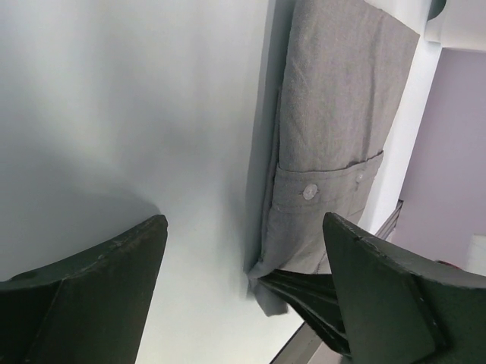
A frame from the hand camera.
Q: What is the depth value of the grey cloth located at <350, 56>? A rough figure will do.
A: 219 mm
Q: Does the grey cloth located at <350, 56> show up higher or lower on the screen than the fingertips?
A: higher
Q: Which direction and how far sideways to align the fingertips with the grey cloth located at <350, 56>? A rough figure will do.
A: 80 mm to the right
